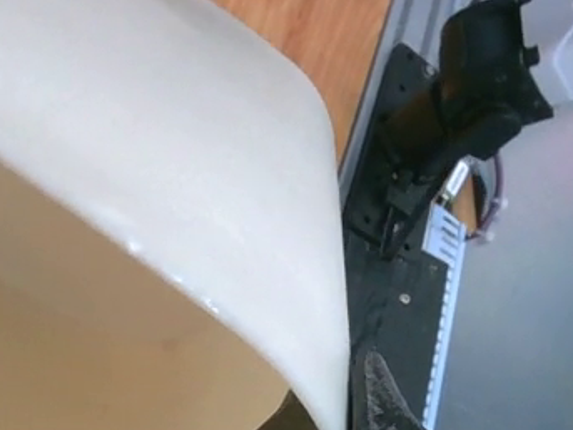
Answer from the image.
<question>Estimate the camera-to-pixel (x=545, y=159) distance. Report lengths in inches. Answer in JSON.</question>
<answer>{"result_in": 28.0}</answer>
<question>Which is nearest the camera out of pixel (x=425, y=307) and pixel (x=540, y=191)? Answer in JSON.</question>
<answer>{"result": "pixel (x=425, y=307)"}</answer>
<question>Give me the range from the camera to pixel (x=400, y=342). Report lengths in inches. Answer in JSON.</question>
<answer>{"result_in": 20.1}</answer>
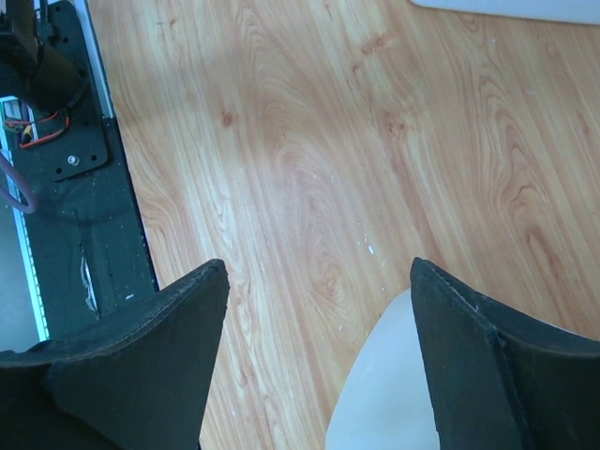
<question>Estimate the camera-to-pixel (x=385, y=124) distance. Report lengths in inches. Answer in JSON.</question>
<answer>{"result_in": 15.6}</answer>
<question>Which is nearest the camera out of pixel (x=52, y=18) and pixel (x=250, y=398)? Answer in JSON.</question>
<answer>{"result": "pixel (x=250, y=398)"}</answer>
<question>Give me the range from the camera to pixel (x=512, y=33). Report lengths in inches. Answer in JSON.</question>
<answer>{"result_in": 15.3}</answer>
